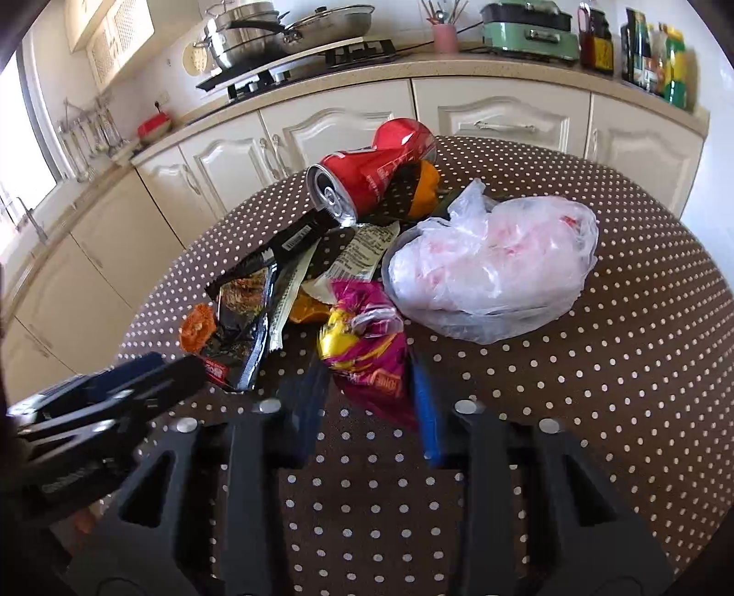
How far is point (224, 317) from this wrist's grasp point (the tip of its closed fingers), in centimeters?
9.2

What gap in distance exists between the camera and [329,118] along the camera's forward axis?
22.99 inches

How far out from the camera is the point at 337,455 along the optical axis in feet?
0.342

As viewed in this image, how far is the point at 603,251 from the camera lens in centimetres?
14.4

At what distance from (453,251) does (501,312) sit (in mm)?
34

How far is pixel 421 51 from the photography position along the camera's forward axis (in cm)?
72.5

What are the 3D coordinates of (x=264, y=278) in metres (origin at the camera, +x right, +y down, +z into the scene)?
(-0.065, -0.003, 0.166)

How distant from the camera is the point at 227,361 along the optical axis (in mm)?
138

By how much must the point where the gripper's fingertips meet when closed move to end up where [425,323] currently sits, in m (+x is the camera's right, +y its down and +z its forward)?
(0.026, -0.017, 0.003)

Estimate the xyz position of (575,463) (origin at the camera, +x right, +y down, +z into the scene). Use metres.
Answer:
(0.052, 0.045, 0.045)

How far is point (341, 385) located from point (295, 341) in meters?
0.057

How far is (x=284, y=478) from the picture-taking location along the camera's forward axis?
0.323 feet

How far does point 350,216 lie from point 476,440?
0.161 m

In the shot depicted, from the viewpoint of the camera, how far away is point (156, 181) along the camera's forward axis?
0.892 m

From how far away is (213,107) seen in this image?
1.117 metres

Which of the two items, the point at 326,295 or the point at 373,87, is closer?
the point at 326,295

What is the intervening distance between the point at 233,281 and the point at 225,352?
0.046 metres

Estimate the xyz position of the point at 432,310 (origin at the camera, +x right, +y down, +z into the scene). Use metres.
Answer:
(0.029, 0.013, 0.127)

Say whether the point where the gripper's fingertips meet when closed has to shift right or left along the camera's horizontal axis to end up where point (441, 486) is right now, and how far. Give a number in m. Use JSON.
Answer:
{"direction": "right", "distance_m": 0.027}

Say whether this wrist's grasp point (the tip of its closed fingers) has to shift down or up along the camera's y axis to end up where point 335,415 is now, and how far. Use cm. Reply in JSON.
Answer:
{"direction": "down", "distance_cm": 2.4}

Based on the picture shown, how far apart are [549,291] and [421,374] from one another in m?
0.063

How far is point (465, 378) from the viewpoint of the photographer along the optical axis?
117 millimetres

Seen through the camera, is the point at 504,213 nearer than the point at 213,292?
Yes

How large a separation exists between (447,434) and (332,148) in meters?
0.703

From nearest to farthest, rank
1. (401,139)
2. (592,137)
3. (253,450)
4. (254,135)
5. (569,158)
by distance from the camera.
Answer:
(253,450)
(401,139)
(569,158)
(592,137)
(254,135)

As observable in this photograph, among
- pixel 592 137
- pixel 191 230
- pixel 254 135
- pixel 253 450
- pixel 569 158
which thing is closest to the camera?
pixel 253 450

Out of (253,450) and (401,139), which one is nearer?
(253,450)
